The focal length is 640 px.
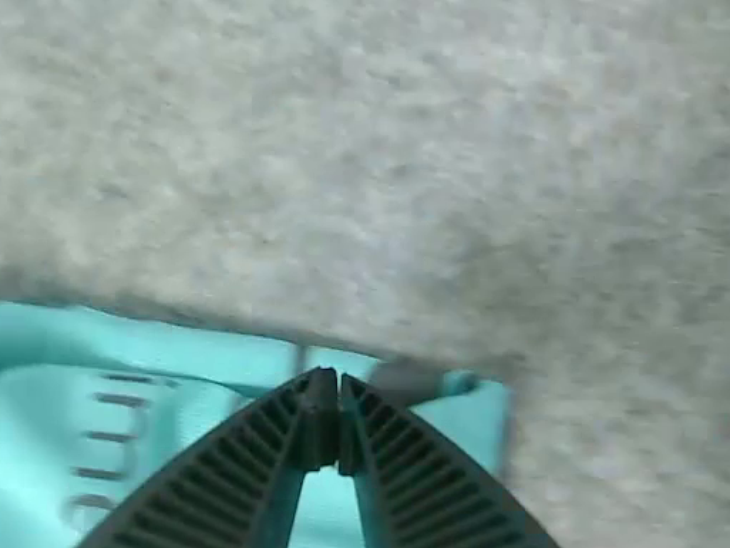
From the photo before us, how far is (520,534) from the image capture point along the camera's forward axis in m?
0.09

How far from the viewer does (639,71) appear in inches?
6.44

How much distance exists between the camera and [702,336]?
16.2cm

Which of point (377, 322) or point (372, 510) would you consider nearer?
point (372, 510)

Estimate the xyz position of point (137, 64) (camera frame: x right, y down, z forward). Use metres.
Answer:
(-0.062, -0.057, 0.178)

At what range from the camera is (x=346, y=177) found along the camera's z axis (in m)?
0.17

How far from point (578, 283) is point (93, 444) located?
0.409 ft

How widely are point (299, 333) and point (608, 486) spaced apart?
0.09m

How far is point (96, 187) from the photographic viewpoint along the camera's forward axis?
0.588 ft

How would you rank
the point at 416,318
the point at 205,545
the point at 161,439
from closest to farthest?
the point at 205,545 < the point at 161,439 < the point at 416,318

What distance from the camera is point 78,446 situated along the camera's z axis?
150mm

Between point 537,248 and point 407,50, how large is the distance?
0.204ft

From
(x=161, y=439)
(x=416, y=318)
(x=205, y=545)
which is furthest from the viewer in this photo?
(x=416, y=318)

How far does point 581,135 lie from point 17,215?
0.506ft

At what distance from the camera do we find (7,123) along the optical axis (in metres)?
0.18

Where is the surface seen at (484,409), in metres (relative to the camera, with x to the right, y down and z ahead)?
(0.029, 0.033, 0.154)

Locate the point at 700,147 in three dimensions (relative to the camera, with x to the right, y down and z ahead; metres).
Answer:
(0.085, -0.032, 0.162)

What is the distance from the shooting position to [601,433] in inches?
6.52

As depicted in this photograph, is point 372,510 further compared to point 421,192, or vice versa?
point 421,192

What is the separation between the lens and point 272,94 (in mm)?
174

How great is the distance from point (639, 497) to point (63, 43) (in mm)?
197

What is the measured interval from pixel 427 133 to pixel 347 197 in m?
0.03

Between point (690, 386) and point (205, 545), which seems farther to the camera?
point (690, 386)
